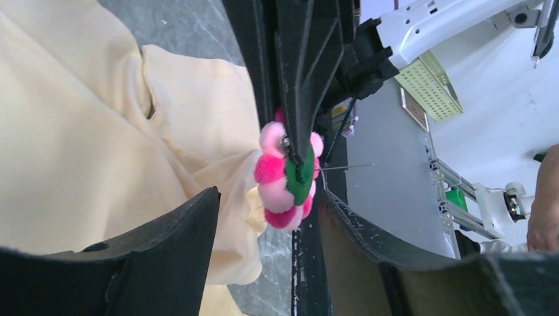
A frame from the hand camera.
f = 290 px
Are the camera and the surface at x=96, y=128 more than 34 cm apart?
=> no
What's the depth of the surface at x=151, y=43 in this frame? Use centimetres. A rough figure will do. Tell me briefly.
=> Somewhere near 33 cm.
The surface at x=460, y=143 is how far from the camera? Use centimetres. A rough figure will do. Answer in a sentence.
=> The depth is 171 cm.
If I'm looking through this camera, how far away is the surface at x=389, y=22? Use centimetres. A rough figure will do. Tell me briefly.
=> Around 39 cm.
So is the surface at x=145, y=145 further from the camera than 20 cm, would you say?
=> yes
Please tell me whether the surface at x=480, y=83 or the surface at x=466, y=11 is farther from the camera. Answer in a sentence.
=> My answer is the surface at x=480, y=83.
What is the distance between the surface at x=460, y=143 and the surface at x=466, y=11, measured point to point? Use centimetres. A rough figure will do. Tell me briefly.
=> Estimated: 161 cm.
